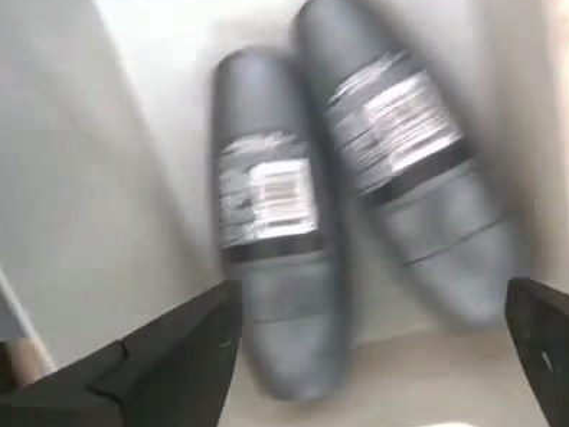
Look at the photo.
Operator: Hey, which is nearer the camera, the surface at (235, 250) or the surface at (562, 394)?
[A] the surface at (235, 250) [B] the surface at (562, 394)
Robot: [B] the surface at (562, 394)
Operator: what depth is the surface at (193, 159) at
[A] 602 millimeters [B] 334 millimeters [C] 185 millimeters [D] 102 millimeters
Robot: [C] 185 millimeters
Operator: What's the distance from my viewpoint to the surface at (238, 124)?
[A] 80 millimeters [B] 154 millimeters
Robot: [B] 154 millimeters
